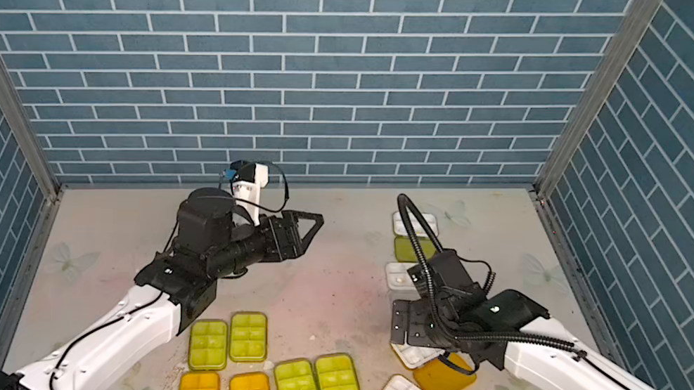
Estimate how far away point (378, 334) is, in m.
0.990
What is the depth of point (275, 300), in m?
1.037
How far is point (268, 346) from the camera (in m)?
0.968
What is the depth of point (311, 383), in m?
0.914
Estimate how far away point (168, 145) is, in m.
1.180
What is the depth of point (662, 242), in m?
0.894
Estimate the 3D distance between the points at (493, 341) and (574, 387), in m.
0.090
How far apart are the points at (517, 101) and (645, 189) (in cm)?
29.7
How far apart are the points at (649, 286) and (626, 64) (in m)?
0.424
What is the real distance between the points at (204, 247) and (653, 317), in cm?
82.3
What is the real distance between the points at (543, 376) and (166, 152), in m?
0.916
